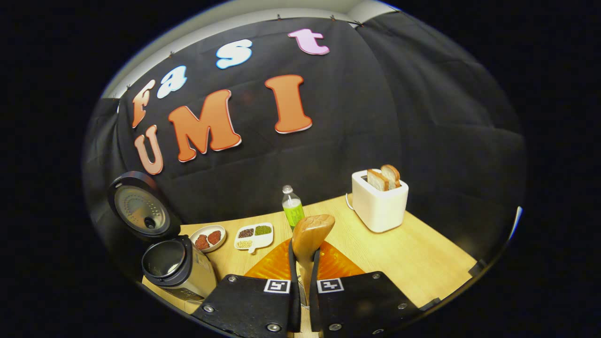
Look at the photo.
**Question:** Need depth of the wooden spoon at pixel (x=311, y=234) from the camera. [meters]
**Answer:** The camera is 0.101 m from the wooden spoon at pixel (x=311, y=234).

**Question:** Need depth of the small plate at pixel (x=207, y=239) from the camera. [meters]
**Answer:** The camera is 0.503 m from the small plate at pixel (x=207, y=239).

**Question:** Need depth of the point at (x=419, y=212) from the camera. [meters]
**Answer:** The camera is 0.614 m from the point at (x=419, y=212).

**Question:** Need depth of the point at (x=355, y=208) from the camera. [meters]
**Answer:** The camera is 0.537 m from the point at (x=355, y=208).

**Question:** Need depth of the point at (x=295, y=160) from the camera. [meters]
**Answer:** The camera is 0.667 m from the point at (x=295, y=160).

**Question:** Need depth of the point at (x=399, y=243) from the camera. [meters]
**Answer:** The camera is 0.319 m from the point at (x=399, y=243).

